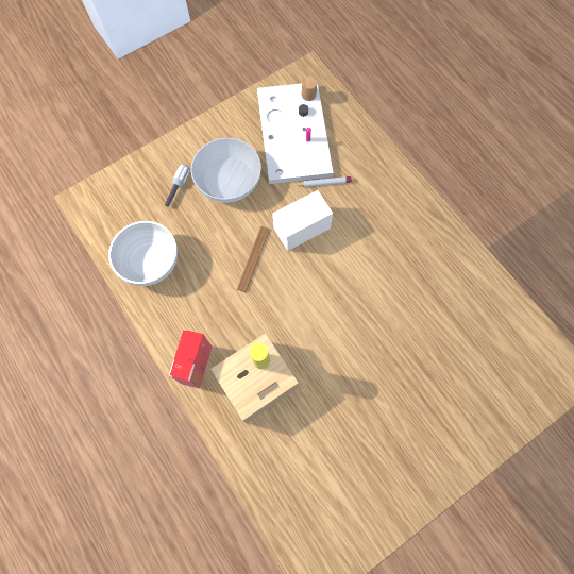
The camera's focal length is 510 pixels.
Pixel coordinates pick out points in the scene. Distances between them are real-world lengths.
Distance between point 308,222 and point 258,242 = 3.9 in
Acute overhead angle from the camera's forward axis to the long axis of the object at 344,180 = 86°
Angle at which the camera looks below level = 72°
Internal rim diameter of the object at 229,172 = 4.5 in
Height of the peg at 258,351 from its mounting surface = 2.6 in
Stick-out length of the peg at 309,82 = 1.3 in
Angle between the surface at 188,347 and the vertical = 90°
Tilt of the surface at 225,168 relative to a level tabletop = 0°
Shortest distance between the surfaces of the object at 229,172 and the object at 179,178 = 0.7 in
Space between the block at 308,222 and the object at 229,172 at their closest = 2.5 in
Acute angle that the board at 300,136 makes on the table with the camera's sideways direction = 83°
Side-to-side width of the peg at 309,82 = 1.1 in
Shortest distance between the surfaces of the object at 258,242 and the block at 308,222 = 0.3 in
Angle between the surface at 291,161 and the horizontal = 0°
